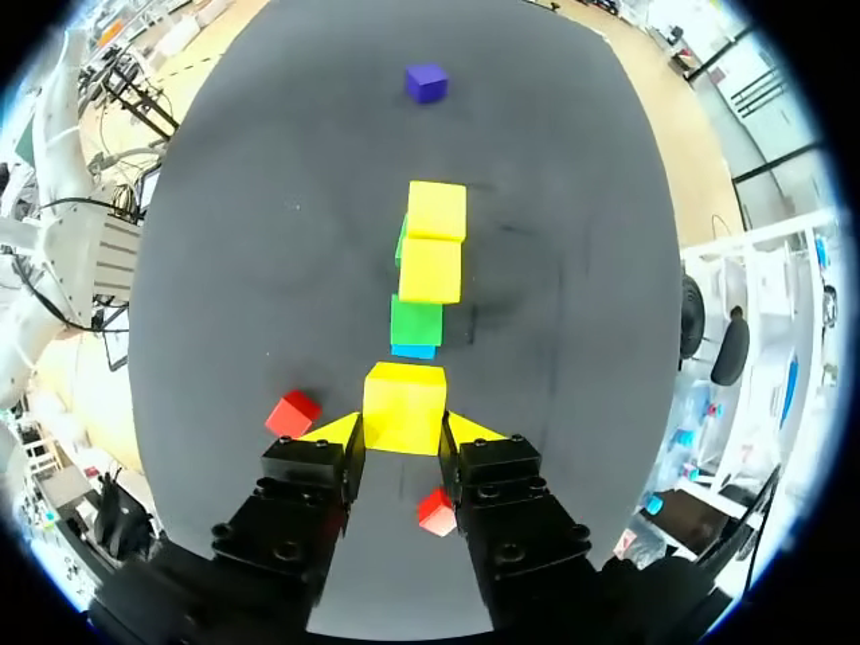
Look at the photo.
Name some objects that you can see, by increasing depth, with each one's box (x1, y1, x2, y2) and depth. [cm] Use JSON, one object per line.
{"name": "green cube", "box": [390, 294, 442, 347], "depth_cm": 16.6}
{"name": "red cube", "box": [266, 391, 321, 438], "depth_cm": 18.9}
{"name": "red cube", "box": [418, 488, 457, 536], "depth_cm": 19.2}
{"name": "blue cube", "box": [391, 344, 435, 360], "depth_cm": 19.5}
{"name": "purple cube", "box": [406, 63, 447, 103], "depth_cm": 20.3}

